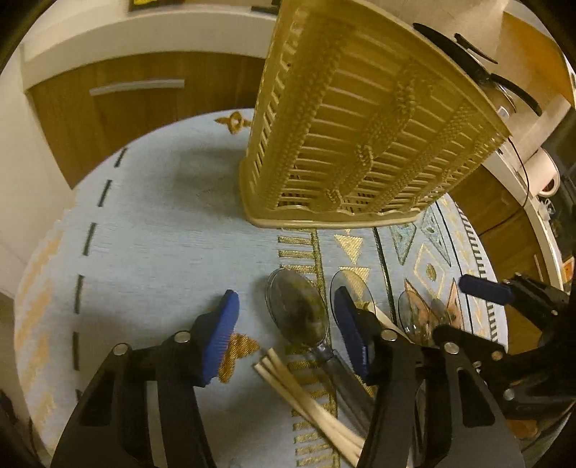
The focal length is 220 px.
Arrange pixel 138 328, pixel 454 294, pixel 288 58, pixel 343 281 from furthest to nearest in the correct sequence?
pixel 454 294 > pixel 343 281 > pixel 138 328 > pixel 288 58

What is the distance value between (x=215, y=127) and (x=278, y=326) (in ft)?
0.618

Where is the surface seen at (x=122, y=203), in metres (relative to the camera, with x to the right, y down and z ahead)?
(-0.124, -0.026, 0.131)

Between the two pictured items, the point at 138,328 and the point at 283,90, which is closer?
the point at 283,90

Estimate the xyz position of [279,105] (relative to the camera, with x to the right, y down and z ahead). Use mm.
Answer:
(-3, -55, 79)

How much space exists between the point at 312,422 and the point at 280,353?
54 millimetres

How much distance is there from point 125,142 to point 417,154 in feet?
1.190

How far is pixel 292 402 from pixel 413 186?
6.55 inches

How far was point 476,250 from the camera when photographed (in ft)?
0.781

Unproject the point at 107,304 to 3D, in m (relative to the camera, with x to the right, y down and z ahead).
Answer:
(-0.113, 0.041, 0.100)

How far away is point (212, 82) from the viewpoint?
0.653 feet

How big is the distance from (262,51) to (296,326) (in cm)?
24.8

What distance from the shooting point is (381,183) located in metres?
0.130

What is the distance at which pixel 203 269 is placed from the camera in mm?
131

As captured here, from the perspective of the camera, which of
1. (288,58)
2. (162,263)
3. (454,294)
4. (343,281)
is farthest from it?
(454,294)

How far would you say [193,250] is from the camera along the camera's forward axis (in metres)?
0.134

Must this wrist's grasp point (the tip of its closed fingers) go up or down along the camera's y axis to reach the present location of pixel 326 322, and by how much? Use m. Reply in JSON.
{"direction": "down", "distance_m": 0.018}

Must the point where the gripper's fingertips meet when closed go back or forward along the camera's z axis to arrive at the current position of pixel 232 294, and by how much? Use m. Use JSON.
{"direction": "back", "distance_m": 0.018}

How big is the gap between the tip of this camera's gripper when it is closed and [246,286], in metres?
0.026

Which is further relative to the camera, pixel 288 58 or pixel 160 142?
pixel 160 142

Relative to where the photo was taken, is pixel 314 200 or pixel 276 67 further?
pixel 314 200

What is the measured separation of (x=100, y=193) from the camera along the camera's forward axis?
128 mm

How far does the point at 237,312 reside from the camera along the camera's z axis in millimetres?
113

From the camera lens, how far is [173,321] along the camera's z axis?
11.1cm

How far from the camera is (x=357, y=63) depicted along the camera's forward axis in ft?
0.187

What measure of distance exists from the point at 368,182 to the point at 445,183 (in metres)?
0.087

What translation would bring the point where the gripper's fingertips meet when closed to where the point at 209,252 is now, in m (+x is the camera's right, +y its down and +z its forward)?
(-0.050, -0.026, 0.006)
